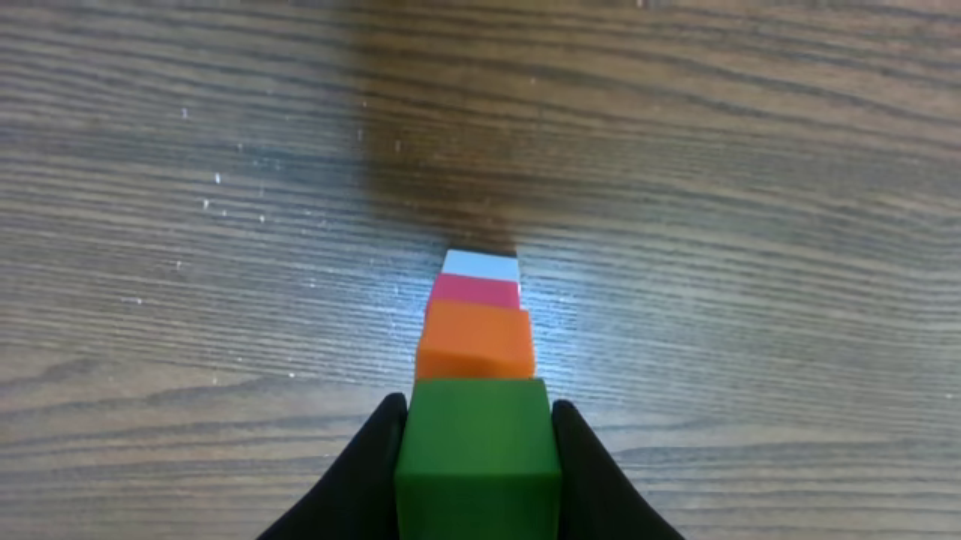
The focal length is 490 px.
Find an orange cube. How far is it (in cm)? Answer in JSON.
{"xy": [473, 344], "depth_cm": 11.2}
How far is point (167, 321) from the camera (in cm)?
19.1
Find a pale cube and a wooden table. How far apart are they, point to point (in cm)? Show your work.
Pale cube: pixel (481, 269), depth: about 16.2 cm
Wooden table: pixel (179, 179), depth: about 17.2 cm
Offset across the image: about 11.1 cm
Depth offset = 17.2 - 16.2 = 1.0 cm
Distance = sqrt(offset across the image^2 + depth offset^2) = sqrt(11.1^2 + 1.0^2) = 11.1 cm
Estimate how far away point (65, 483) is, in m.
0.221
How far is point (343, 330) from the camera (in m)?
0.190
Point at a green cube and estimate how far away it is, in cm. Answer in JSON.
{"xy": [479, 459], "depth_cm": 7.5}
